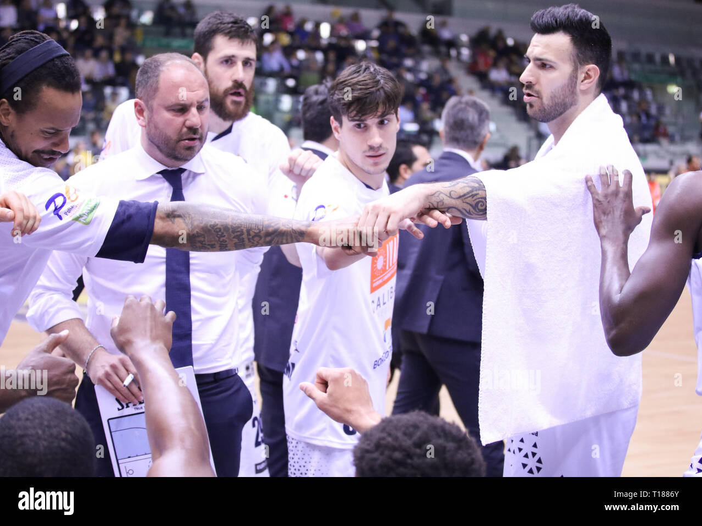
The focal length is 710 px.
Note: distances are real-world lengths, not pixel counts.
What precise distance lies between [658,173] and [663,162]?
631mm

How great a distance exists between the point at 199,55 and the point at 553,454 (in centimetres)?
260

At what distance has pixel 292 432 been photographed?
8.98ft

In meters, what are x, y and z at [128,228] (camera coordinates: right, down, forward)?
(-0.64, -0.10, 2.02)

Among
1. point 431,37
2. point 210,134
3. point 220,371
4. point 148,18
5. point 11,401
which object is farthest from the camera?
point 431,37

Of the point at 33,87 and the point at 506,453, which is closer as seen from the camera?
the point at 33,87

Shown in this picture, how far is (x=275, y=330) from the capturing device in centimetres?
366

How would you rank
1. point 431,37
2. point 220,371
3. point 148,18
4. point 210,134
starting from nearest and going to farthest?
point 220,371
point 210,134
point 148,18
point 431,37

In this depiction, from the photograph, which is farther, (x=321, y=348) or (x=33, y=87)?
(x=321, y=348)

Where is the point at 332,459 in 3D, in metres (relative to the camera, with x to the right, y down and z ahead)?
(-0.07, 0.73, 2.65)

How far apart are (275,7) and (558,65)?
1621 cm

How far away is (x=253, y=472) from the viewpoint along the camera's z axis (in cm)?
278

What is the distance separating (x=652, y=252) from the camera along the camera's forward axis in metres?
1.79

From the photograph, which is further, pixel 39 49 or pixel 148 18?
pixel 148 18

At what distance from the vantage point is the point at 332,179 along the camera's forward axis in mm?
2705

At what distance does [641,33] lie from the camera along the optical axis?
20.1 m

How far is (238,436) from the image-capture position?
2378mm

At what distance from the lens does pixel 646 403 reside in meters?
5.50

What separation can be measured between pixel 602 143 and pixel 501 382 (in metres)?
0.81

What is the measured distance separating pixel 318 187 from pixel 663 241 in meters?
1.28

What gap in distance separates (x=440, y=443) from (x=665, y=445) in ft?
12.9

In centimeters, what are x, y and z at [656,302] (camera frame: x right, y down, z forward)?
(76, 10, 178)

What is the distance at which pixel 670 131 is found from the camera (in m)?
17.4
